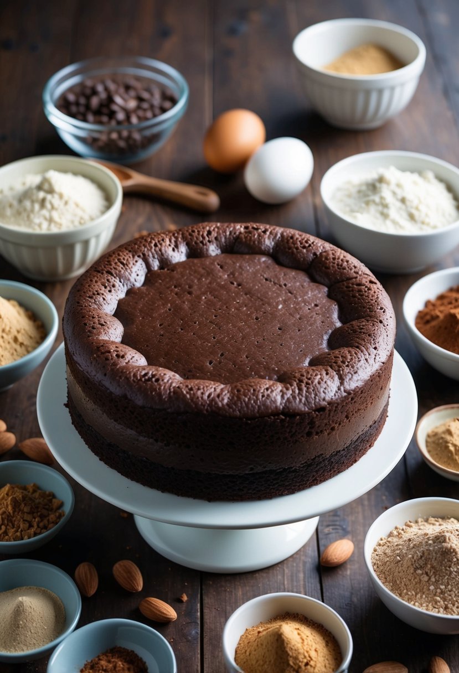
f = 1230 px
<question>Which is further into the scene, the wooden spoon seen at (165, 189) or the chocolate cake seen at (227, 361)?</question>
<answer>wooden spoon</answer>
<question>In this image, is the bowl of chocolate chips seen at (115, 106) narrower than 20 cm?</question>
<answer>yes</answer>
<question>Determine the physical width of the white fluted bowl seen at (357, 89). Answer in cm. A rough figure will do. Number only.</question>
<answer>12</answer>
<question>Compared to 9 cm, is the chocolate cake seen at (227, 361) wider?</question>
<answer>yes</answer>
